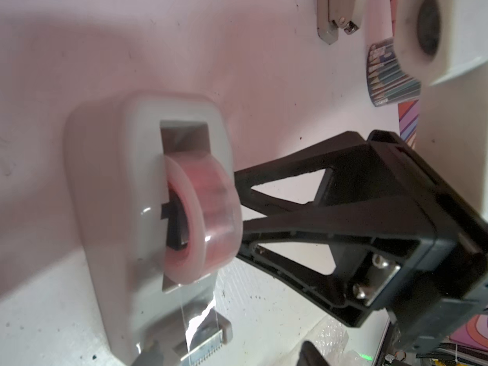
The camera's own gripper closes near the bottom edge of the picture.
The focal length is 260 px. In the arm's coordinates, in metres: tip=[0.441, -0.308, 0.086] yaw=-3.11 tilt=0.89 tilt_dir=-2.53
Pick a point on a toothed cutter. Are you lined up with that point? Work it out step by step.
Toothed cutter: pixel (200, 355)
Where the gripper would land if it went straight down: (170, 323)
Gap right in the picture ≈ 0.011 m
Gap up in the picture ≈ -0.015 m
Picture right, in the arm's axes = (cos(yaw), sin(yaw)) = (cos(-3.11), sin(-3.11)) = (-1.000, -0.032)
Picture up, in the arm's axes = (-sin(yaw), cos(yaw)) = (0.032, -1.000)
Move = gap right × picture right + gap up × picture up = 0.011 × (-1.000, -0.032) + (-0.015) × (0.032, -1.000) = (-0.011, 0.015) m
Target = tip + move = (0.441, -0.308) + (-0.011, 0.015) = (0.430, -0.293) m
Length of the move = √((-0.011)² + 0.015²) = 0.019 m
Lined up (within 0.02 m)? 0.019 < 0.02, so yes
